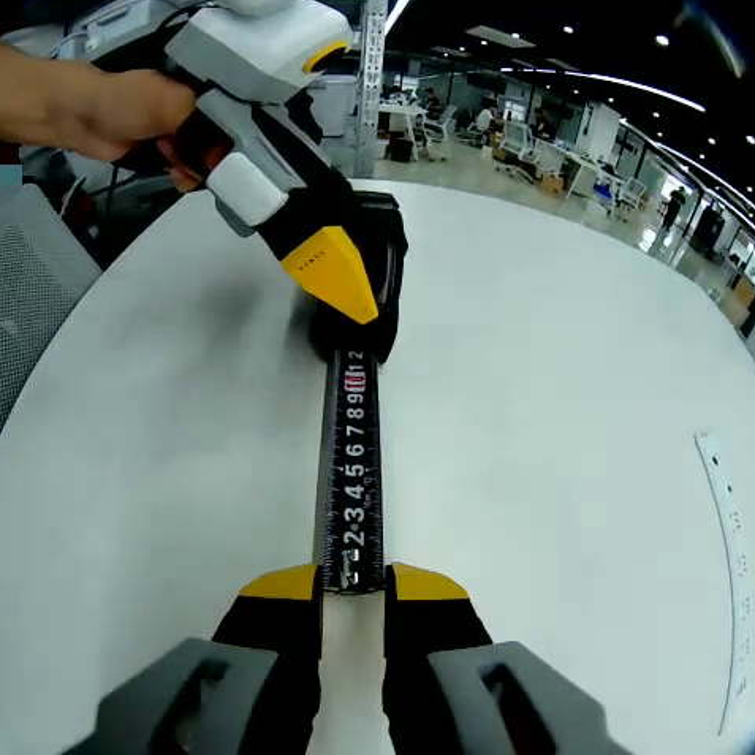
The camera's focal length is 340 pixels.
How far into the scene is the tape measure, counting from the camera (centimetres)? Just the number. 12
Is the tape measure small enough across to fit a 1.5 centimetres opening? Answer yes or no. No
